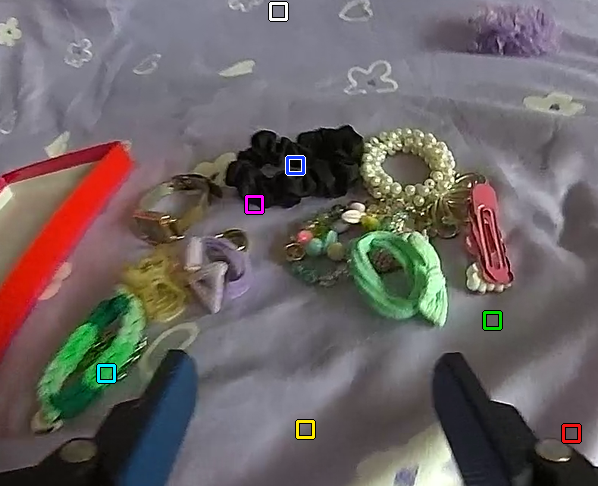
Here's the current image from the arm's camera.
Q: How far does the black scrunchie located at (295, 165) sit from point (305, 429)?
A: 16.2 centimetres
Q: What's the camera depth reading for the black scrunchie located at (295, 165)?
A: 28.0 centimetres
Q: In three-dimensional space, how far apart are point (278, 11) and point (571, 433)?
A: 49.7 centimetres
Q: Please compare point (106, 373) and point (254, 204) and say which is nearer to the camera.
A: point (106, 373)
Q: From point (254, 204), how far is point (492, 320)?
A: 16.2 centimetres
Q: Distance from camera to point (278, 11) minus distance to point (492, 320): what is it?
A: 30.0 centimetres
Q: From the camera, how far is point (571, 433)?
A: 12.4 centimetres
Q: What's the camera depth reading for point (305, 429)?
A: 17.0 centimetres
